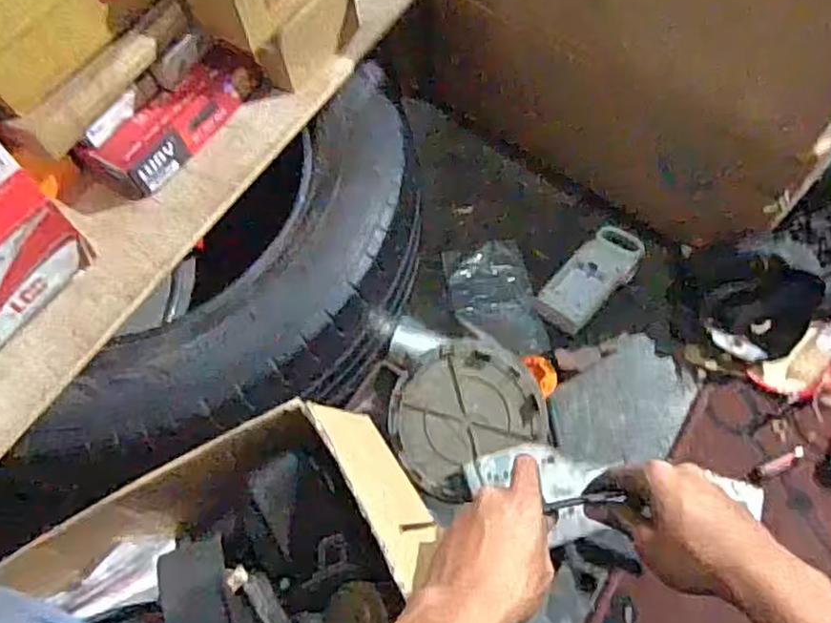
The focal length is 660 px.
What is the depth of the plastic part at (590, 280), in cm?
78.6
